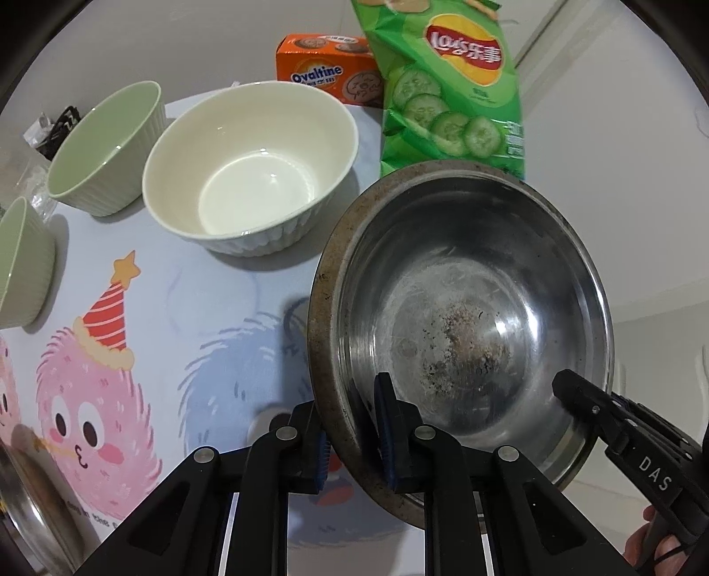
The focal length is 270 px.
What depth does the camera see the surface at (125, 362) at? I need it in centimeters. 13.8
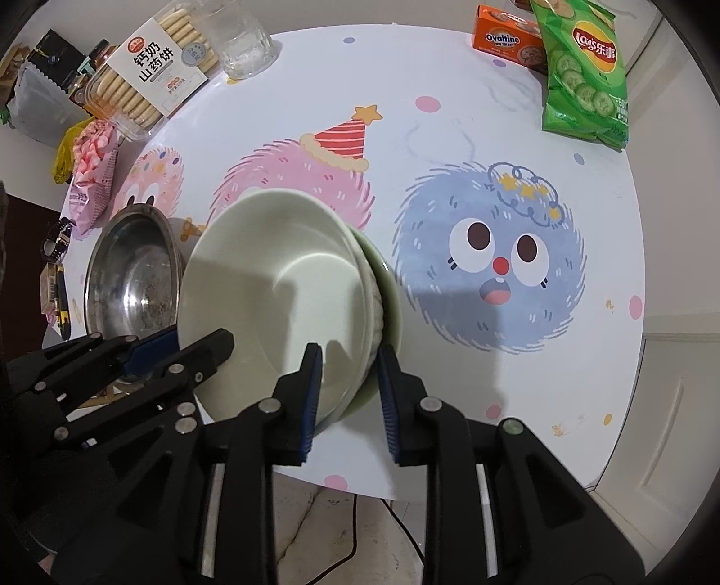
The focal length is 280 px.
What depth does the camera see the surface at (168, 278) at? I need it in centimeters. 24.5
